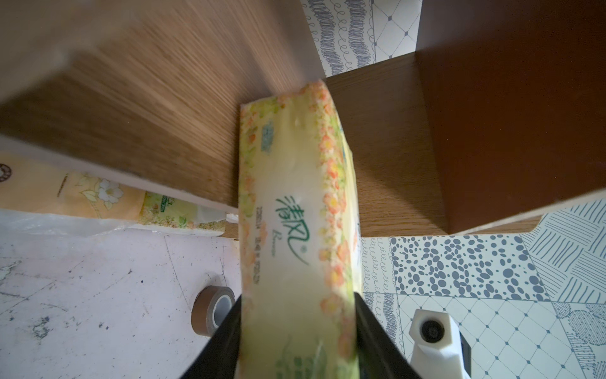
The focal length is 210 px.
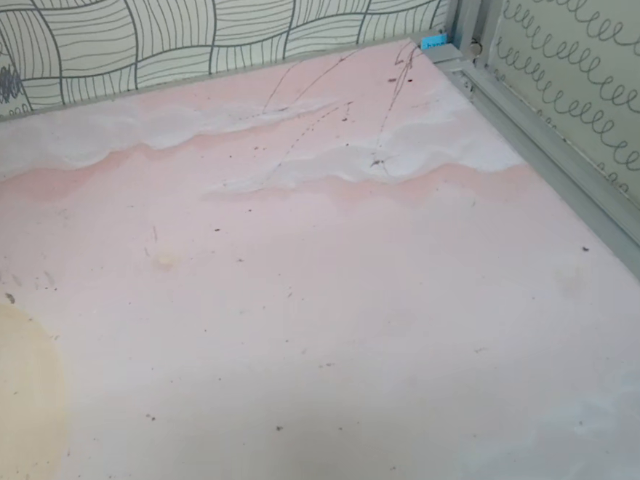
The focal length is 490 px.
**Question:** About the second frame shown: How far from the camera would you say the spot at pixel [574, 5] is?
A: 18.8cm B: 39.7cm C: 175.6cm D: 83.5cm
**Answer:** B

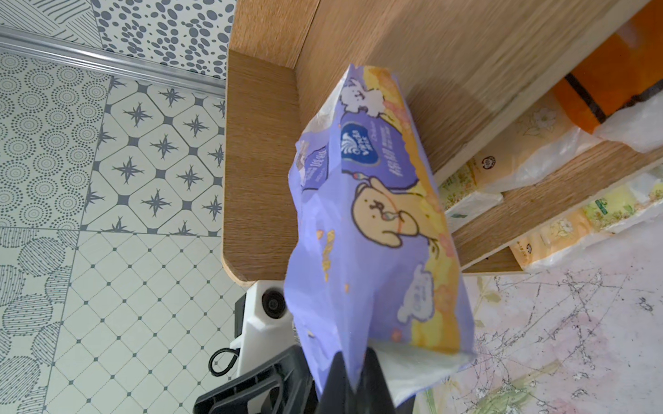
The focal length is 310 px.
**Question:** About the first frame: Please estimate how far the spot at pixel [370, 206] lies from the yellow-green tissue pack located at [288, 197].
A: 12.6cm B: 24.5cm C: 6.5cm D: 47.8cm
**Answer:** B

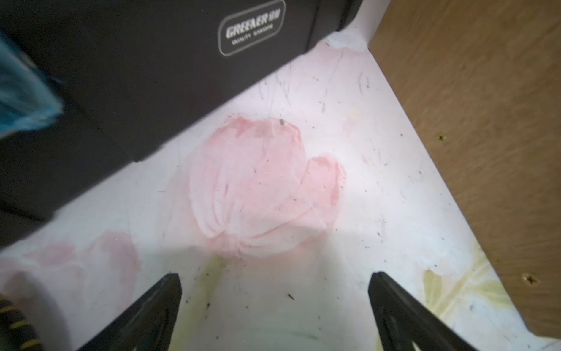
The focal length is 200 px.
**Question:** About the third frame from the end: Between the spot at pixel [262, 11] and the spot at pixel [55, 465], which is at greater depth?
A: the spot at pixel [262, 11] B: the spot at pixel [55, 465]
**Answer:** A

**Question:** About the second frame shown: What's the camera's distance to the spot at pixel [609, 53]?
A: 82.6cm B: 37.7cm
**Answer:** B

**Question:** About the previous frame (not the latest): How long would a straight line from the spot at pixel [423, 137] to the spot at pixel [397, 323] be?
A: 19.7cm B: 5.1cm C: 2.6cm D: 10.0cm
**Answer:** D

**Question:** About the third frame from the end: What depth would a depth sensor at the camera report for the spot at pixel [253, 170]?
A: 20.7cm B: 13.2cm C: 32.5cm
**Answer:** C

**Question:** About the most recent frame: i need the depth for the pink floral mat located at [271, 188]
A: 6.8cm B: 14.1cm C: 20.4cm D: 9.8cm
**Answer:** B

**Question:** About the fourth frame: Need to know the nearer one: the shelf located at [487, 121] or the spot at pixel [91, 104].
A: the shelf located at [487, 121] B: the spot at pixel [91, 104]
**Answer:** B

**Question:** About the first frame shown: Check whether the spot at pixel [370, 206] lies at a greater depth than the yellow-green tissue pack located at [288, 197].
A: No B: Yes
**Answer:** B

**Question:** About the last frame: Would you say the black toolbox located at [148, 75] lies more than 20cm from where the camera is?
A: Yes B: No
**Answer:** B

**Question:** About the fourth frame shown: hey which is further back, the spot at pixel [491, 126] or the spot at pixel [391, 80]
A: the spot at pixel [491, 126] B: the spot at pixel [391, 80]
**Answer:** B

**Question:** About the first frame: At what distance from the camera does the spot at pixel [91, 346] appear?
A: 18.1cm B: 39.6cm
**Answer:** A

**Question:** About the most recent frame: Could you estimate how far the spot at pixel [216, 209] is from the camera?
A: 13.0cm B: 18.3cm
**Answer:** A

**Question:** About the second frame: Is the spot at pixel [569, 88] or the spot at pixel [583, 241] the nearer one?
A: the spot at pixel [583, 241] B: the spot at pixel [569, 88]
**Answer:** A

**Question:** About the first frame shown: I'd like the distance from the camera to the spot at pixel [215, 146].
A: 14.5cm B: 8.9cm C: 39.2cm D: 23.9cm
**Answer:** B

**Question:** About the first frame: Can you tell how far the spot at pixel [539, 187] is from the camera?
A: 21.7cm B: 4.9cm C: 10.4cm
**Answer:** C

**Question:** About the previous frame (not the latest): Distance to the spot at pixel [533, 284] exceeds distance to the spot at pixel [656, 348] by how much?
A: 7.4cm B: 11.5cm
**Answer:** B

